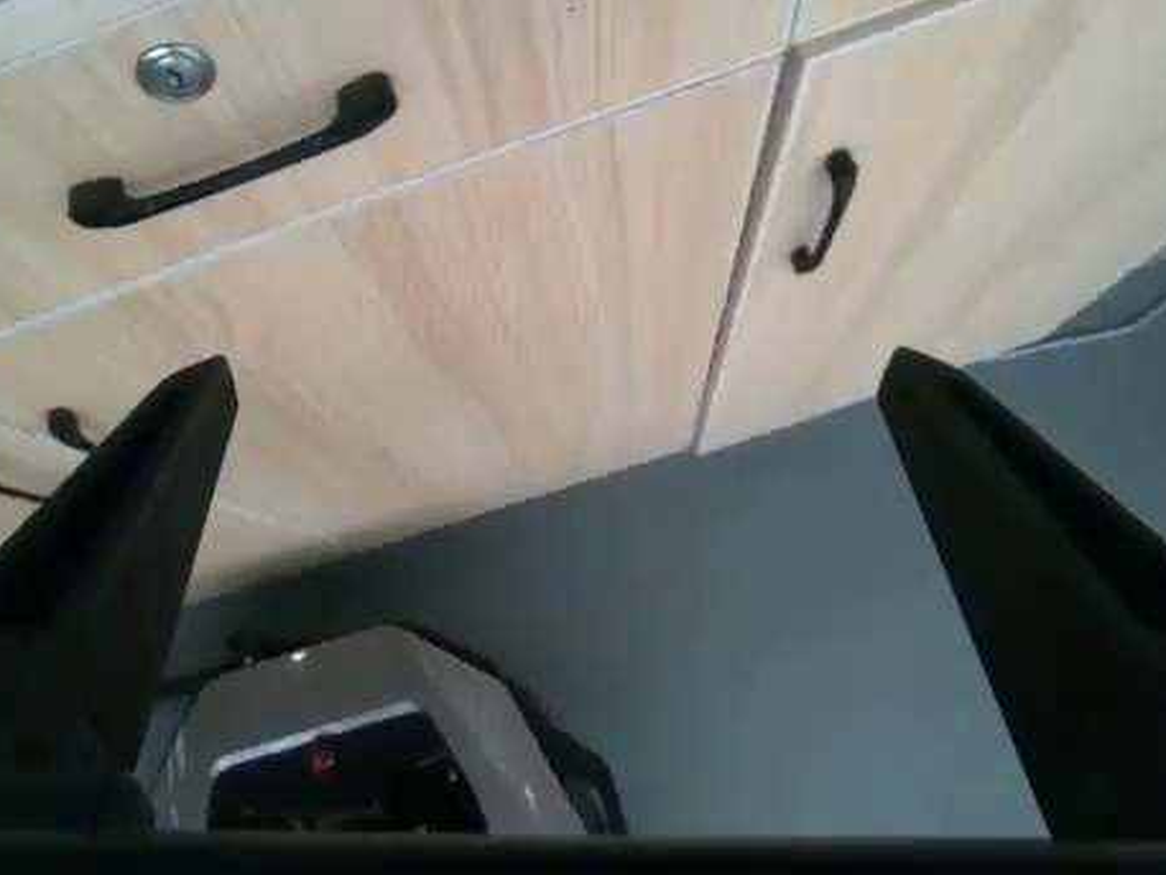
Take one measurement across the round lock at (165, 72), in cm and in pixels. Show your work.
Physical size ≈ 2.4 cm
Edges: (136, 72), (215, 72)
Apparent size = 215 − 136 = 79 px
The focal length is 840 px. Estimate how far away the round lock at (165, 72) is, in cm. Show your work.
Distance = focal length × physical size / apparent size = 840 × 2.4 / 79 = 25.5 cm
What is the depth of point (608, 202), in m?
0.435
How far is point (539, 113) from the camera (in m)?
0.346
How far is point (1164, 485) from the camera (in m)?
1.052
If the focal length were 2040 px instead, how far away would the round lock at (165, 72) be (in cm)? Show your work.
Distance = focal length × physical size / apparent size = 2040 × 2.4 / 79 = 62.0 cm
